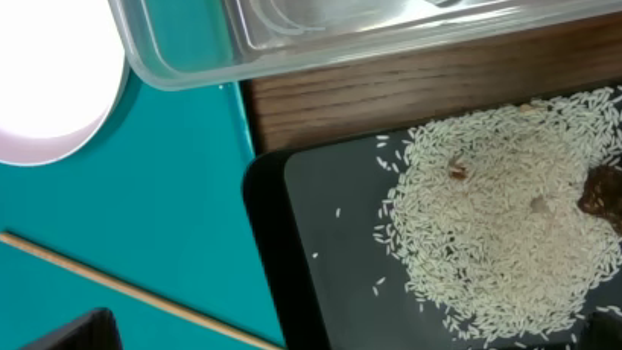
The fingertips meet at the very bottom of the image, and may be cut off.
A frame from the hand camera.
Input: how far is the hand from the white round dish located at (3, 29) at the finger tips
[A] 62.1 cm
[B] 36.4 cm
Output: [B] 36.4 cm
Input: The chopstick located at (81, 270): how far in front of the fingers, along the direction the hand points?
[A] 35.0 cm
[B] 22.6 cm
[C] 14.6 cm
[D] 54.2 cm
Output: [B] 22.6 cm
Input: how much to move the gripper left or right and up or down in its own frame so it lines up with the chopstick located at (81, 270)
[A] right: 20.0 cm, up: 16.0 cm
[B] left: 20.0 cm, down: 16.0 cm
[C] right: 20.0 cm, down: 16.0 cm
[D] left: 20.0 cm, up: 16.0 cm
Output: [B] left: 20.0 cm, down: 16.0 cm
